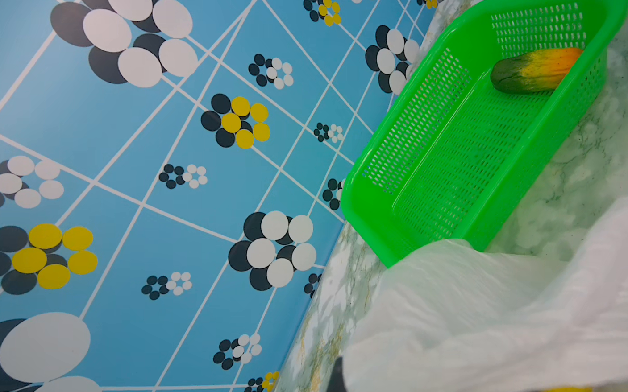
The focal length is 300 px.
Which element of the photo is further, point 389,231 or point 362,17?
point 362,17

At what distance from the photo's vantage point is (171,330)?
21.13 inches

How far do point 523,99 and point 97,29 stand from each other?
0.62 m

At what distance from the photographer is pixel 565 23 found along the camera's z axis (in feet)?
1.11

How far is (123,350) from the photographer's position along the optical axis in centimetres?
50.8

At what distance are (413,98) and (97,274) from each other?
550 millimetres

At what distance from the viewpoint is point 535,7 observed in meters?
0.36

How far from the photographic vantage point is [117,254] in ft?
1.64

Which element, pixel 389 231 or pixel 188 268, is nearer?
pixel 389 231

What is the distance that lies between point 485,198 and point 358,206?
0.22 meters

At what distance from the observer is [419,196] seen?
0.48 m

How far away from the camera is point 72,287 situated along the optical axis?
0.48 metres

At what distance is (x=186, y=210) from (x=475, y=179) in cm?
46.7

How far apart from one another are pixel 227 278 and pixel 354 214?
0.899 feet

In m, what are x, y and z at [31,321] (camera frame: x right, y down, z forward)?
(-0.382, 0.161, 0.460)

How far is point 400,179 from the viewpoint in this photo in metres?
0.52

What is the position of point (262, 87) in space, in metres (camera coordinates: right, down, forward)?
(-0.093, -0.192, 0.583)

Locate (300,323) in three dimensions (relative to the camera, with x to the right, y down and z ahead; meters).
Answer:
(-0.023, 0.244, 0.620)

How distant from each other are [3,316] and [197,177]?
0.960 ft

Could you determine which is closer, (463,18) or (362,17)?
(463,18)

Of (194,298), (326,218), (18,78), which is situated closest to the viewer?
(18,78)

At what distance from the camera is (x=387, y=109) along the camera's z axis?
2.348 ft

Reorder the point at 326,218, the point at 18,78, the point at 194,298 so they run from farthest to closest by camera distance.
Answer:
the point at 326,218 > the point at 194,298 > the point at 18,78
